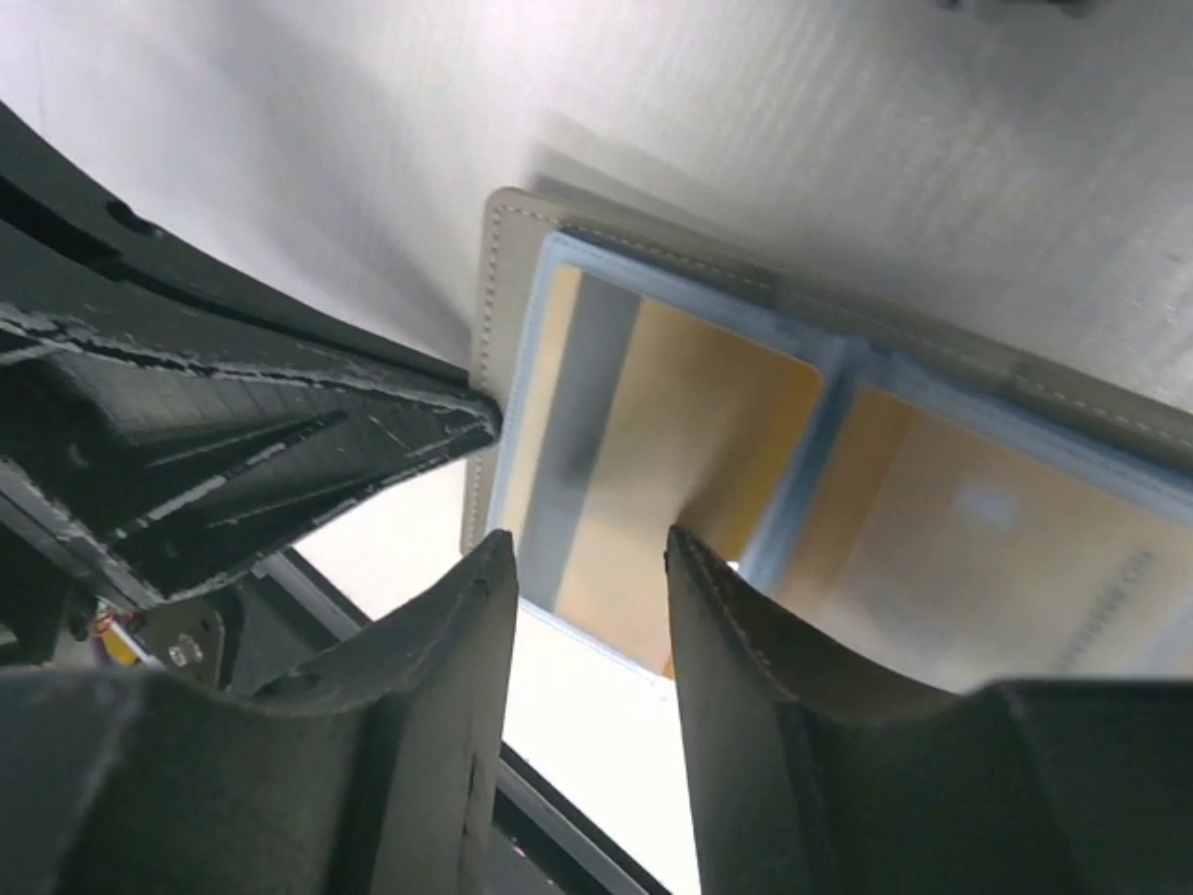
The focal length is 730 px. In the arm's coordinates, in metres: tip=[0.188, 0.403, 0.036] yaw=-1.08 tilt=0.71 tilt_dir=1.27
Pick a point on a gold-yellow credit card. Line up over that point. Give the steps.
Gold-yellow credit card: at (681, 439)
Spot straight below the gripper: (618, 517)
Error right in the image ~ 0.014 m
Error up in the image ~ 0.021 m
Image right, in the arm's axes = (cos(yaw), sin(yaw)) = (cos(-1.08), sin(-1.08)) = (0.471, -0.882)
Image up, in the arm's axes = (-sin(yaw), cos(yaw)) = (0.882, 0.471)
Move = error right * image right + error up * image up = 0.014 * (0.471, -0.882) + 0.021 * (0.882, 0.471) = (0.025, -0.002) m
New position = tip + move = (0.188, 0.403) + (0.025, -0.002) = (0.213, 0.401) m
Distance to move = sqrt(0.025**2 + (-0.002)**2) = 0.025 m
Already lined up (within 0.02 m)? 0.025 >= 0.02, so no
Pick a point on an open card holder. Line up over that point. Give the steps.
Open card holder: at (507, 280)
Spot straight below the gripper: (618, 517)
Error right in the image ~ -0.029 m
Error up in the image ~ 0.048 m
Image right, in the arm's axes = (cos(yaw), sin(yaw)) = (cos(-1.08), sin(-1.08)) = (0.471, -0.882)
Image up, in the arm's axes = (-sin(yaw), cos(yaw)) = (0.882, 0.471)
Move = error right * image right + error up * image up = -0.029 * (0.471, -0.882) + 0.048 * (0.882, 0.471) = (0.029, 0.048) m
New position = tip + move = (0.188, 0.403) + (0.029, 0.048) = (0.217, 0.451) m
Distance to move = sqrt(0.029**2 + 0.048**2) = 0.056 m
Already lined up (within 0.02 m)? 0.056 >= 0.02, so no
